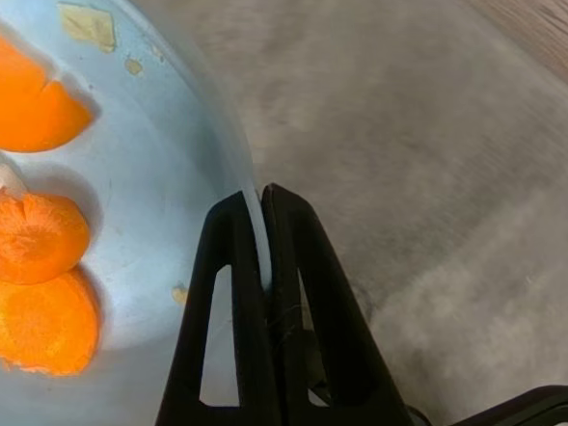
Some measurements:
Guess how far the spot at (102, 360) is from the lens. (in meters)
0.15 meters
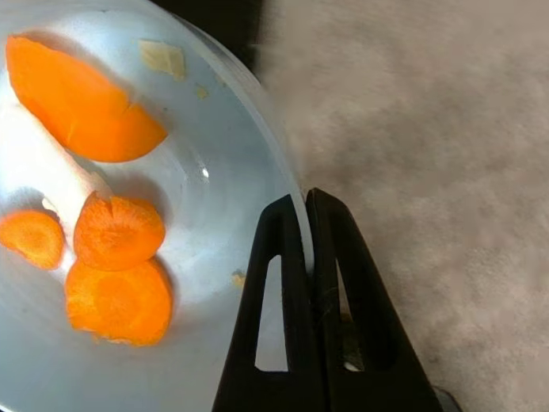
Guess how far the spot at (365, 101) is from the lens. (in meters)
0.75 meters
